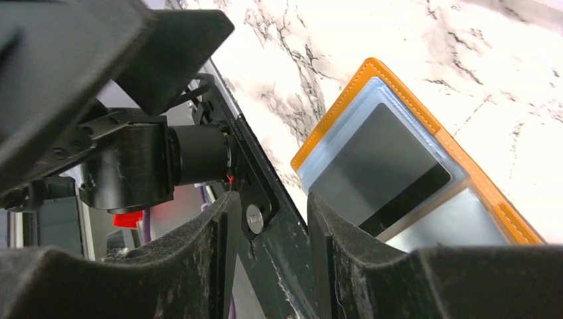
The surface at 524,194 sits 12 cm from the camera.
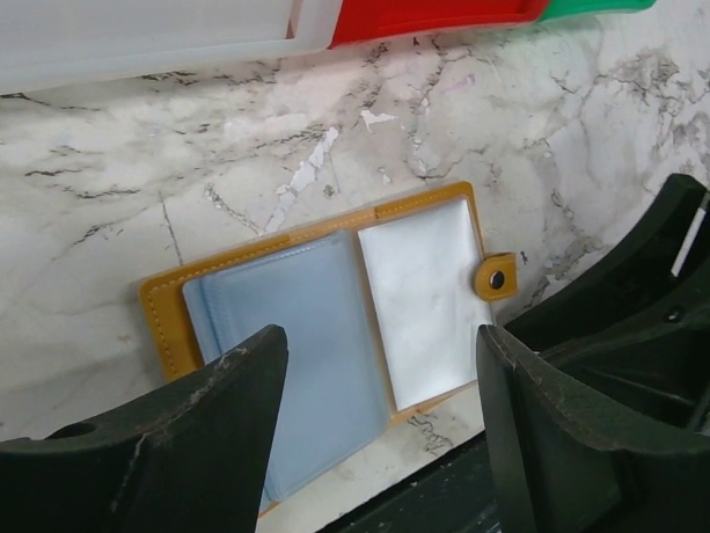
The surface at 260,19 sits 15 cm from the camera.
